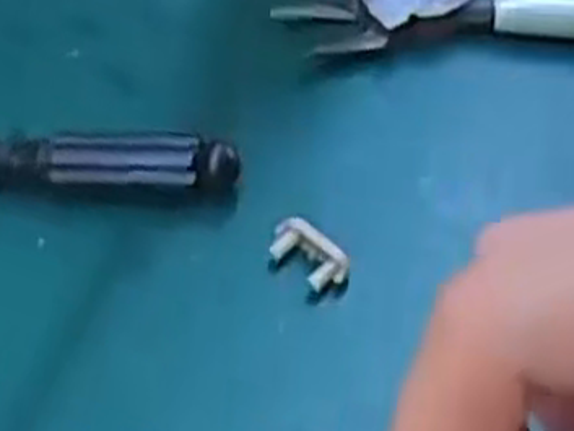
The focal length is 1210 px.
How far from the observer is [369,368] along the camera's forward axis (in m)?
0.250

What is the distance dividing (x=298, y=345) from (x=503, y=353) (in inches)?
3.97

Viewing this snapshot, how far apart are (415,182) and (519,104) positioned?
0.127 ft

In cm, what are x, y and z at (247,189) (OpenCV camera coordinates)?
(-0.9, -0.6, 28.0)

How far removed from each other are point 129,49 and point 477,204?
9.8 centimetres

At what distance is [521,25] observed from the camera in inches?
11.96

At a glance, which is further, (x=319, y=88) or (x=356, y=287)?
(x=319, y=88)

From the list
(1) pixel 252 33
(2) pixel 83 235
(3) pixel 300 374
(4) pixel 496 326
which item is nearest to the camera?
(4) pixel 496 326

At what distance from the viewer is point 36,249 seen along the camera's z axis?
274 millimetres

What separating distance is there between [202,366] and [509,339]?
0.360 ft

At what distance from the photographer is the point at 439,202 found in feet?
0.911

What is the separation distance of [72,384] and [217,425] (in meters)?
0.033

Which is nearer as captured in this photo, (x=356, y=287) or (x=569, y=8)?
(x=356, y=287)

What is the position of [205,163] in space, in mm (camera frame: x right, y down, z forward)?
(-18, -12, 273)

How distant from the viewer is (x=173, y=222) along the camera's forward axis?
0.906 ft

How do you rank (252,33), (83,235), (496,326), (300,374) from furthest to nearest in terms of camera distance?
(252,33)
(83,235)
(300,374)
(496,326)

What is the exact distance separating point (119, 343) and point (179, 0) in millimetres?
102

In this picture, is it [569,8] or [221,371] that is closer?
[221,371]

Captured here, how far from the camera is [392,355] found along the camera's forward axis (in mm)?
251

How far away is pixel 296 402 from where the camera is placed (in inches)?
9.71

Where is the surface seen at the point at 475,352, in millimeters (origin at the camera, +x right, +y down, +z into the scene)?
(25, 18, 158)

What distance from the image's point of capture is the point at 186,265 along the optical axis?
0.271 meters

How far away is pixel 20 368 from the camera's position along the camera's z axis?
25.6cm
